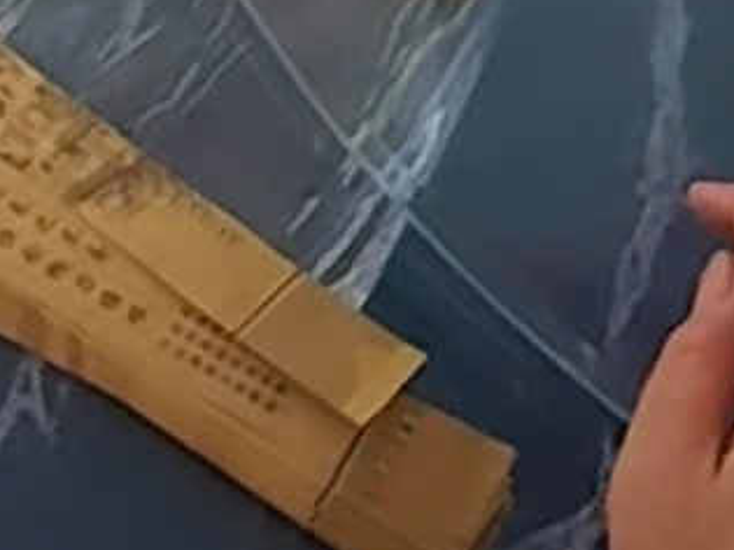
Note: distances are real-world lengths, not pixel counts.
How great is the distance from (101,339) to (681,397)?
158 mm

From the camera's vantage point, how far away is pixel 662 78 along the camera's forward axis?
1.649ft

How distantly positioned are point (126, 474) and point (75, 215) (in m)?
0.075

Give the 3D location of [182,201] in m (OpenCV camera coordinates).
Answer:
(-0.053, -0.021, 0.465)

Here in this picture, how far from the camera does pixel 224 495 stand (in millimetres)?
442

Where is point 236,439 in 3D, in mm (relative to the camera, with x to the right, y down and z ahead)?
(-35, 44, 437)

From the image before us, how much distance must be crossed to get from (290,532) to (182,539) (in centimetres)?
2.9

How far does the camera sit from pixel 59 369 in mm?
447

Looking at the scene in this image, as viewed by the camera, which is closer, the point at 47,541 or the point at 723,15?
the point at 47,541

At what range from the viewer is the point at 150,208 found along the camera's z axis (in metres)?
0.462

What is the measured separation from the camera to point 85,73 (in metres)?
0.490

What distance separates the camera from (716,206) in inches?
15.95

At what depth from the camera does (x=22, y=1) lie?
0.497 meters

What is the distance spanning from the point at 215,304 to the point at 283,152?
2.17 inches

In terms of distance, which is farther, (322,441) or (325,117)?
(325,117)

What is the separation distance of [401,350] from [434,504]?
0.043 m

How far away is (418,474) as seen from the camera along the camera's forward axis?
1.421ft

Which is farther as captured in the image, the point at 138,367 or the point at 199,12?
the point at 199,12

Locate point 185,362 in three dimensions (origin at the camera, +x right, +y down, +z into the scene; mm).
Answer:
(-50, 24, 443)

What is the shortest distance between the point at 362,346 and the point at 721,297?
0.100 meters

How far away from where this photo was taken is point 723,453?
37.0cm
